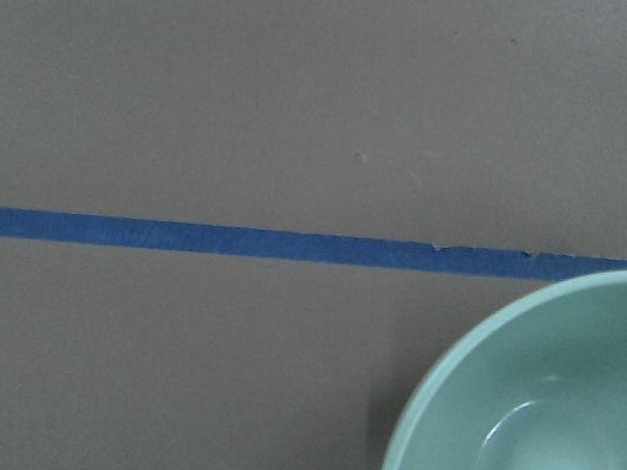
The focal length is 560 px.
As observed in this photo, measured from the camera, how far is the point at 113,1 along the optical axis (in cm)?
20.0

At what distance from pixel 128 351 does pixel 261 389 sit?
4.6cm

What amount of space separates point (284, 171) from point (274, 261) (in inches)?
1.24

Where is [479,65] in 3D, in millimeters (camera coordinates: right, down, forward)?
(60, -61, 199)

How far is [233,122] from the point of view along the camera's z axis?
0.196 m

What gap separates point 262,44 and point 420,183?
0.075m

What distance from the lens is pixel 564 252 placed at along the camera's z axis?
19.3 centimetres

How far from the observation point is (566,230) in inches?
7.61

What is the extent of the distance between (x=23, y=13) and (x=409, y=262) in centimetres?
16.4

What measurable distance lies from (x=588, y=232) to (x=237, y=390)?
13.2cm

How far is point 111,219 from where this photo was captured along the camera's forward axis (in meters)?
0.192

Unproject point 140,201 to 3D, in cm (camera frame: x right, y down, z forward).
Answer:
(-6.0, -1.2, 19.3)

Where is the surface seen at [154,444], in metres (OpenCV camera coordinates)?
(-0.052, 0.069, 0.185)

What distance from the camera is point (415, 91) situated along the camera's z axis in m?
0.197

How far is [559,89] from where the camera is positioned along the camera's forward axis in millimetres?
198

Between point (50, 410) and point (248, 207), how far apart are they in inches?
3.67

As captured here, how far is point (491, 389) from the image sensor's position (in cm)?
18.0

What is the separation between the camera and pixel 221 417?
0.611 ft
